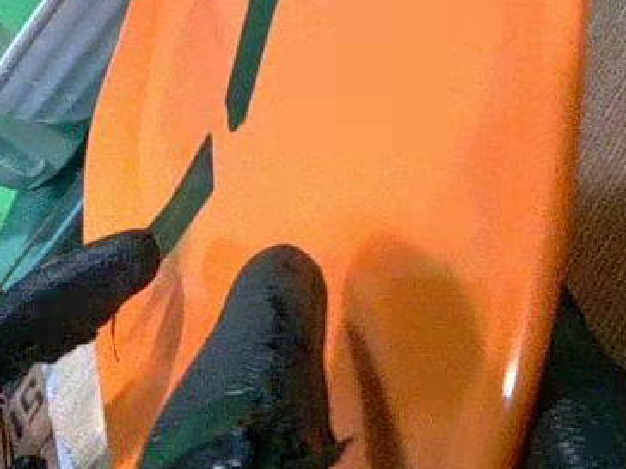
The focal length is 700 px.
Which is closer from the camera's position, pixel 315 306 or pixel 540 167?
pixel 540 167

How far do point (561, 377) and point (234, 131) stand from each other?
12.3 cm

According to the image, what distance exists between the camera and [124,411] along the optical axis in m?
0.204

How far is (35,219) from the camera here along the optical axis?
1.293 ft

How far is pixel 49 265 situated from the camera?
0.193 m

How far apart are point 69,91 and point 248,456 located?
281 mm

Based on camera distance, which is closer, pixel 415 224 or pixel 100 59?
pixel 415 224

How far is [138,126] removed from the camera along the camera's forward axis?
26.4 centimetres

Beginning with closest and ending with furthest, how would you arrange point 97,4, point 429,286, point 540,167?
point 540,167 → point 429,286 → point 97,4

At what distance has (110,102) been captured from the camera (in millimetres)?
270

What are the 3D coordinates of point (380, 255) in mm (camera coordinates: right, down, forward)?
(10, 3, 100)

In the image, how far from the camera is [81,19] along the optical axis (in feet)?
0.923

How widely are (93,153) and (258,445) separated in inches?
8.93

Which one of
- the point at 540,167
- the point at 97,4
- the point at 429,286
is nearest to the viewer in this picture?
the point at 540,167

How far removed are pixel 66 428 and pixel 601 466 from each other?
219 millimetres

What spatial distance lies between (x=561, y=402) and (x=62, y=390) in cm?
22.9

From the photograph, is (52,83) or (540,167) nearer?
(540,167)

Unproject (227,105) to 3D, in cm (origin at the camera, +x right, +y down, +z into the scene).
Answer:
(-2.2, -3.3, 18.0)

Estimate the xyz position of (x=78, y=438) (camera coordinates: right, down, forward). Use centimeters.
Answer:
(-7.8, 6.8, 23.4)

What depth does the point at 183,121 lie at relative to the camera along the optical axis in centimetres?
21.7

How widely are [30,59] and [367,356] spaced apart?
0.791ft

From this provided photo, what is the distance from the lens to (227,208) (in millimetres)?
170

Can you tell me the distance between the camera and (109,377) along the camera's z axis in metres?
0.215
